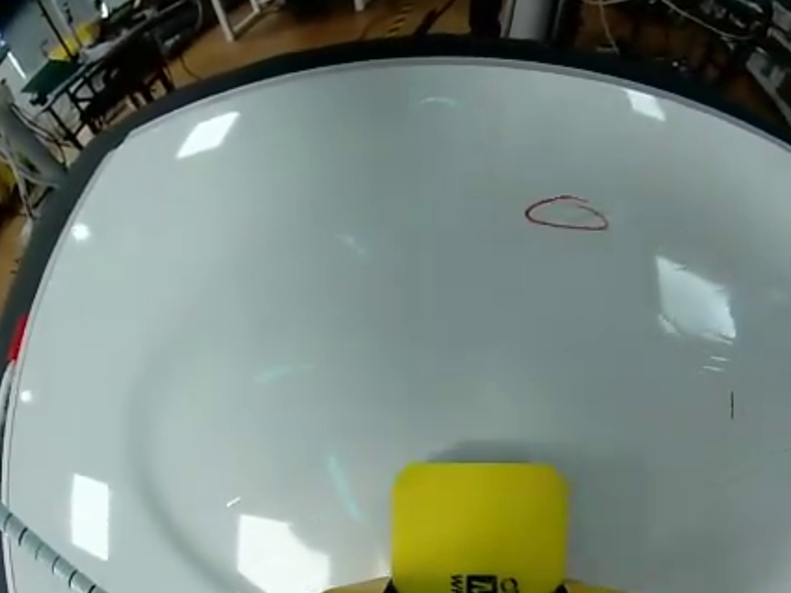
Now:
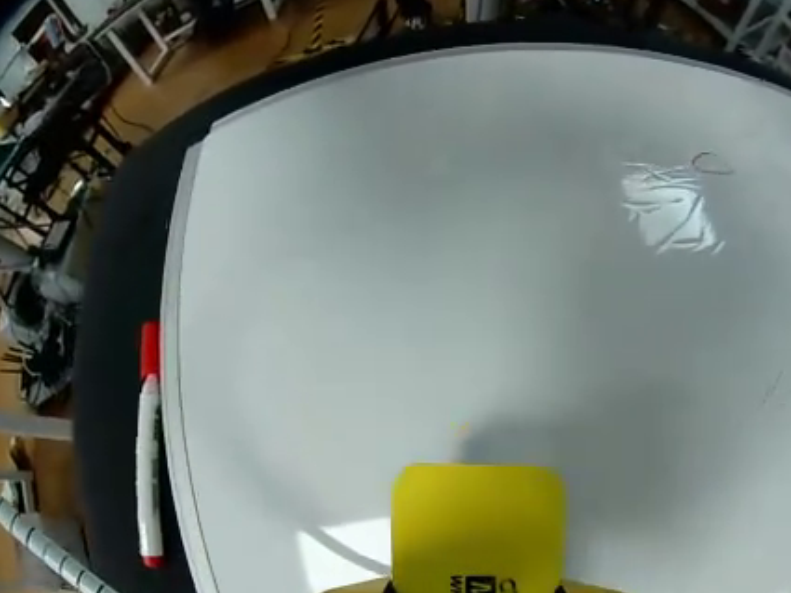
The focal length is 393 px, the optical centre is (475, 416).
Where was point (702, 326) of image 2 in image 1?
[374, 474]
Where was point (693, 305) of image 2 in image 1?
[372, 439]
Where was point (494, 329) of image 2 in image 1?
[149, 411]
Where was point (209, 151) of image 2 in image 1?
[113, 163]
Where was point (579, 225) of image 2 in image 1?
[272, 299]
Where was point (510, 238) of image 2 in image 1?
[201, 310]
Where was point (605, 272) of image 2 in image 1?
[267, 368]
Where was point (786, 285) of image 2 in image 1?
[618, 433]
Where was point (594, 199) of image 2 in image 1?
[313, 263]
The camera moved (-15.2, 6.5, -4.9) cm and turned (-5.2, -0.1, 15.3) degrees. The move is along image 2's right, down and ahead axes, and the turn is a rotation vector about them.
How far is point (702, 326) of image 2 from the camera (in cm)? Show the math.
Same point in image 1: (374, 474)
Lens distortion: too large to triangulate
Depth ≈ 18.3 cm
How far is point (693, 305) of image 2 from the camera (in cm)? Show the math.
Same point in image 1: (372, 439)
Lens distortion: too large to triangulate
Depth ≈ 18.4 cm
